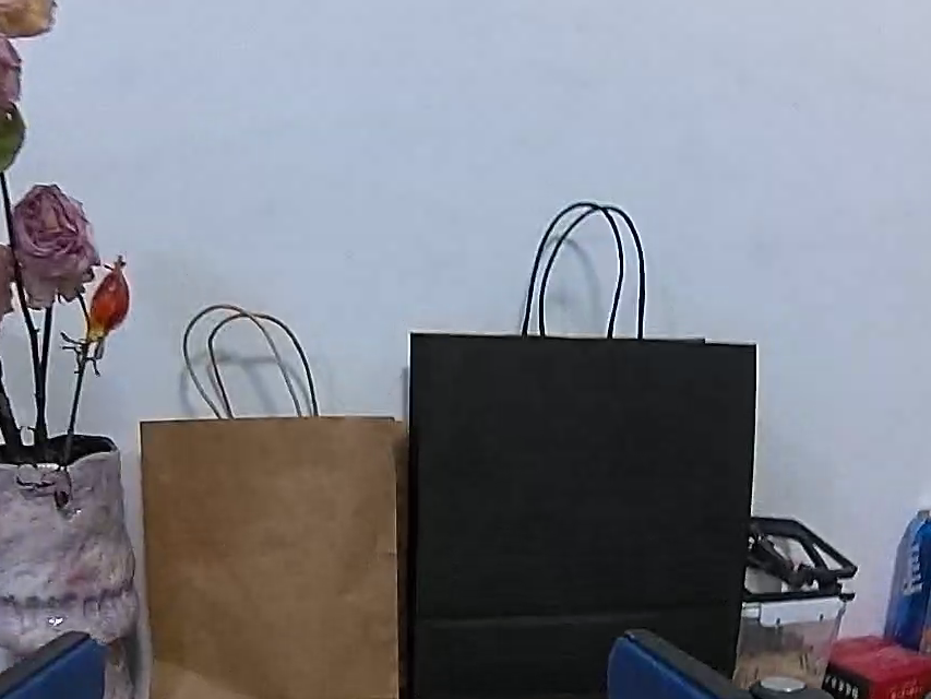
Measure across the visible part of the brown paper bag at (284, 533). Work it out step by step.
Real size ≈ 20.5 cm
Endpoints: (144, 532), (399, 534)
Size in the image = √((399 - 144)² + (534 - 532)²) = 255 px
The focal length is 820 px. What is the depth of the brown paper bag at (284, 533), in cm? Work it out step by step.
Depth = focal length × real size / size in the image = 820 × 20.5 / 255 = 65.9 cm
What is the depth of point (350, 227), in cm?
64.0
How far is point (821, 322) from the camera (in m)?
0.644
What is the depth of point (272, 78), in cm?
62.2
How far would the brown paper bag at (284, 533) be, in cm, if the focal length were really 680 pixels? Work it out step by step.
Depth = focal length × real size / size in the image = 680 × 20.5 / 255 = 54.7 cm
